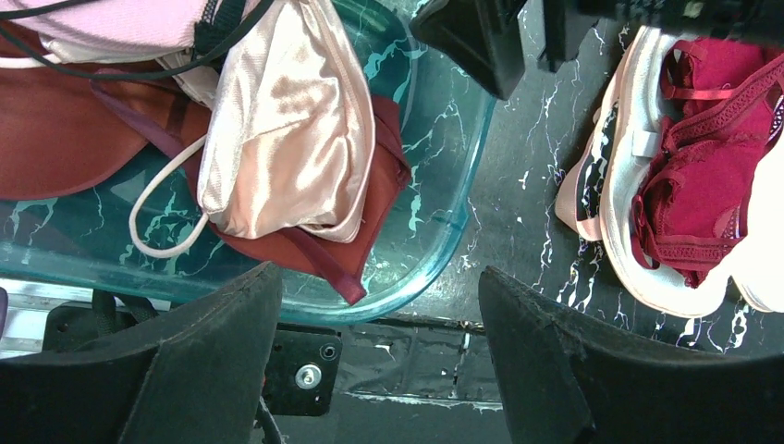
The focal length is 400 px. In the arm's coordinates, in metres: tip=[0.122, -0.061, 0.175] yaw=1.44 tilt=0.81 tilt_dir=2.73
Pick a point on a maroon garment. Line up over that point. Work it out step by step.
Maroon garment: pixel (690, 203)
Where the gripper would land: (333, 236)
Offset right in the picture: about 0.325 m
Offset up in the picture: about 0.016 m
Picture right, in the arm's axes = (cos(yaw), sin(yaw)) = (cos(1.44), sin(1.44)) = (0.130, 0.991)
Picture up, in the arm's axes = (-sin(yaw), cos(yaw)) = (-0.991, 0.130)
Move = offset right * picture right + offset up * picture up = 0.325 * (0.130, 0.991) + 0.016 * (-0.991, 0.130) = (0.026, 0.324) m
Target = tip + move = (0.122, -0.061) + (0.026, 0.324) = (0.148, 0.263) m
Distance to move = sqrt(0.026^2 + 0.324^2) = 0.325 m
Lined up before the move (within 0.02 m)? 0.325 >= 0.02, so no
